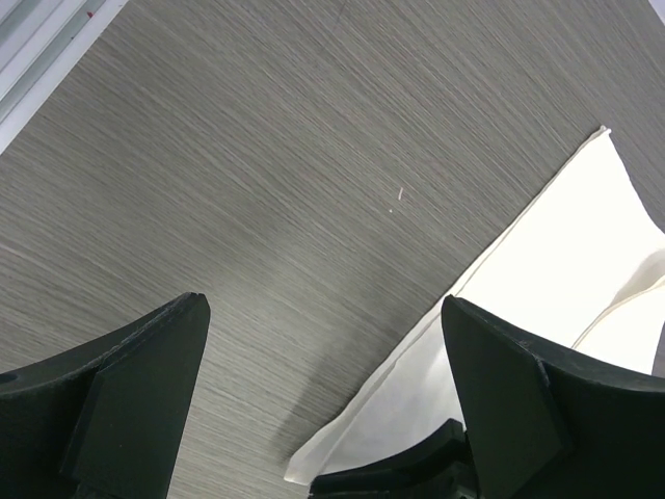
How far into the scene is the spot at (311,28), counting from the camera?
317mm.

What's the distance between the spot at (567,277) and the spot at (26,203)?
484mm.

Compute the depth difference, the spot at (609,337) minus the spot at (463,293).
76mm.

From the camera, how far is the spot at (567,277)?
434mm.

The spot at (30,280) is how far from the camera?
260mm.

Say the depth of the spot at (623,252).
462mm.

